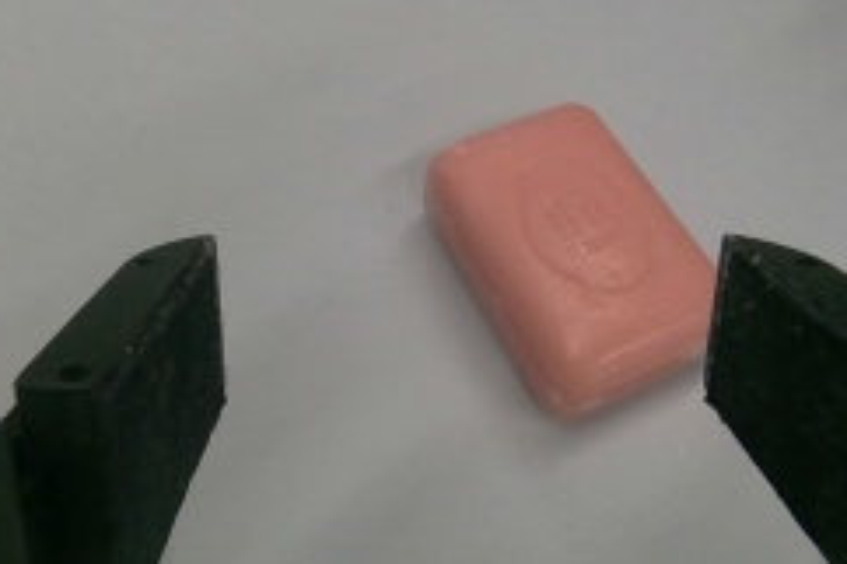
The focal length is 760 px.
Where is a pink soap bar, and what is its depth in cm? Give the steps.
Pixel: (582, 264)
Opposite edges: (503, 128), (653, 381)
Size in the image = √((653 − 503)² + (381 − 128)²) = 294 px
Physical size ≈ 7.6 cm
Distance from the camera = focal length × physical size ÷ size in the image = 760 × 7.6 ÷ 294 = 19.6 cm
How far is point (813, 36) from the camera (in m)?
0.27
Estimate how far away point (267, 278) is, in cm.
21.1
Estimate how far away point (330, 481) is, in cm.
18.3
